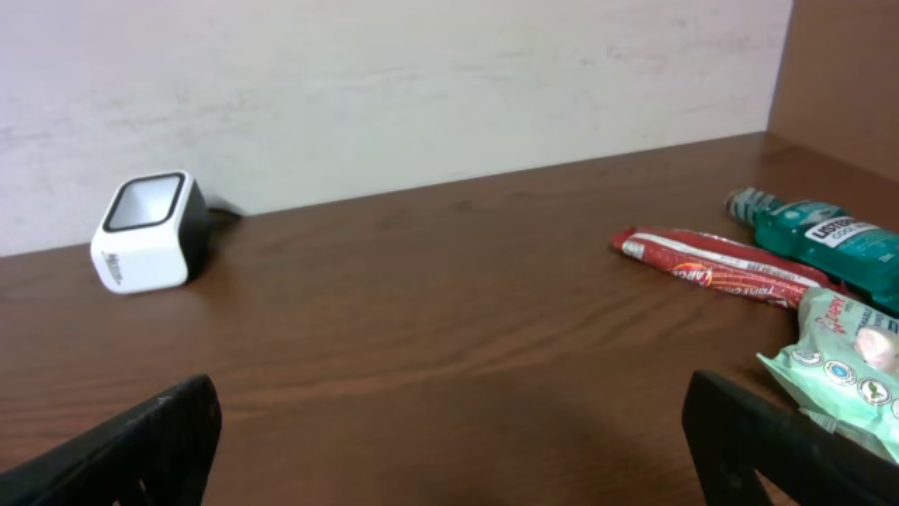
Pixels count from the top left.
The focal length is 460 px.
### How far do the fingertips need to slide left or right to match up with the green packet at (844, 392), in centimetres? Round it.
22 centimetres right

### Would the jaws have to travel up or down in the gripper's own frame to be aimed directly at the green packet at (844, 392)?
down

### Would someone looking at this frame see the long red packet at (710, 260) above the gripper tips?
yes

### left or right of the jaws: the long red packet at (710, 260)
right

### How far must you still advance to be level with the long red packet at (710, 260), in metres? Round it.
0.27 metres

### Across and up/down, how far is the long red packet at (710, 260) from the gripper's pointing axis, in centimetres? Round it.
22 centimetres right / 10 centimetres down

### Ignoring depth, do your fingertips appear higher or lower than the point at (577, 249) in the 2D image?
lower

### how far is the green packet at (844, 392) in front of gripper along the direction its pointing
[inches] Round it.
5 inches

